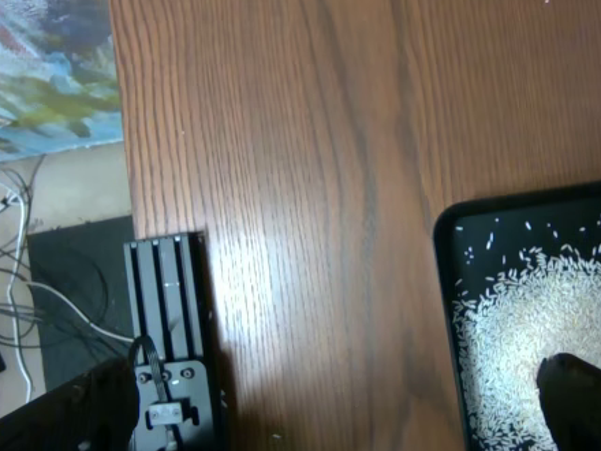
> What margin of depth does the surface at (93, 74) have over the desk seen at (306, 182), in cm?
50.7
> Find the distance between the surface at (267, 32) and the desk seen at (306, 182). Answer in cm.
13.7
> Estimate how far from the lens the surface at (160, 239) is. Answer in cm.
38.7
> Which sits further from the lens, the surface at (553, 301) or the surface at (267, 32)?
surface at (267, 32)
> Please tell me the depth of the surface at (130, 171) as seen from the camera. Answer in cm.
41.1
